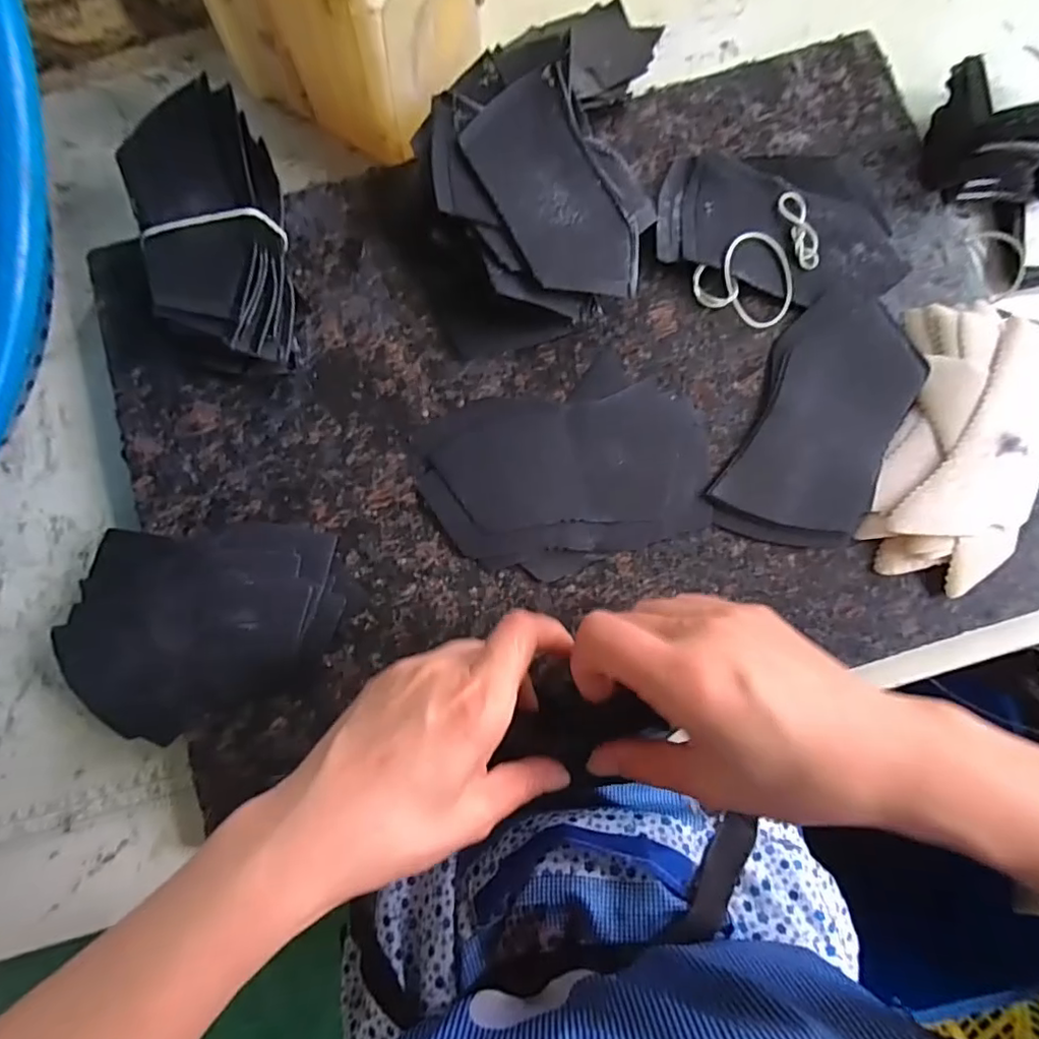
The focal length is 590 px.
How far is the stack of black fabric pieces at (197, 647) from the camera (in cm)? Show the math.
Edge pixels: (51, 632), (336, 632)
Physical span ≈ 15.4 cm
Span in the image = 336 - 51 = 285 px
Distance from the camera = focal length · physical span / span in the image = 590 · 15.4 / 285 = 31.9 cm
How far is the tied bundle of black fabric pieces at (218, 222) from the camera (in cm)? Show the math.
Edge pixels: (202, 74), (274, 368)
Physical span ≈ 16.8 cm
Span in the image = √((274 - 202)² + (368 - 74)²) = 303 px
Distance from the camera = focal length · physical span / span in the image = 590 · 16.8 / 303 = 32.7 cm
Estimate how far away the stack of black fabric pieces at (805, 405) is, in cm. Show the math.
Edge pixels: (879, 299), (767, 542)
Physical span ≈ 14.8 cm
Span in the image = √((879 - 767)² + (542 - 299)²) = 268 px
Distance from the camera = focal length · physical span / span in the image = 590 · 14.8 / 268 = 32.6 cm
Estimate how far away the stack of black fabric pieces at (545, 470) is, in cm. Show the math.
Edge pixels: (436, 521), (701, 424)
Physical span ≈ 15.7 cm
Span in the image = √((701 - 436)² + (521 - 424)²) = 282 px
Distance from the camera = focal length · physical span / span in the image = 590 · 15.7 / 282 = 32.8 cm
